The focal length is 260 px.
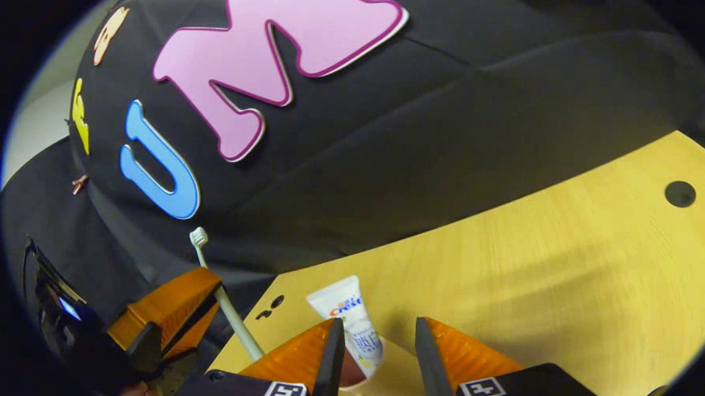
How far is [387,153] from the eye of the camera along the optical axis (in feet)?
1.065

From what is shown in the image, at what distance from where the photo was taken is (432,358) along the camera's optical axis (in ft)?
0.281

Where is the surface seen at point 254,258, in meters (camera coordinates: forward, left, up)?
(0.640, 0.273, -0.185)

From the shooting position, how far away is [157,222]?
629mm

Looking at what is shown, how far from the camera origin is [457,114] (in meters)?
0.263

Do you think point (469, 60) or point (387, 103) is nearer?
point (469, 60)

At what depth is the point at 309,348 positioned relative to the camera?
0.101 m

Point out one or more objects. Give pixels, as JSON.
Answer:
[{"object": "pinkish cup", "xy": [360, 394]}, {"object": "white toothpaste tube", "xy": [350, 323]}]

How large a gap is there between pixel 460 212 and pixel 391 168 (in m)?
0.139

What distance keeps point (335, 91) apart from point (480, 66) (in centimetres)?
17.2

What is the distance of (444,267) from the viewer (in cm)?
31.5

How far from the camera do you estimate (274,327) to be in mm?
483

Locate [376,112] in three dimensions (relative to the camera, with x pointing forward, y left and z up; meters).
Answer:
(0.290, -0.027, 0.117)

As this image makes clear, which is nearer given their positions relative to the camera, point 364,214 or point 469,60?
point 469,60

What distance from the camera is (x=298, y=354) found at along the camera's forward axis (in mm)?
95

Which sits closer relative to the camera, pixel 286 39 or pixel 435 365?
pixel 435 365

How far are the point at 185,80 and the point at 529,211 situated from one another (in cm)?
56.7

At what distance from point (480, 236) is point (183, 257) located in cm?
91.5
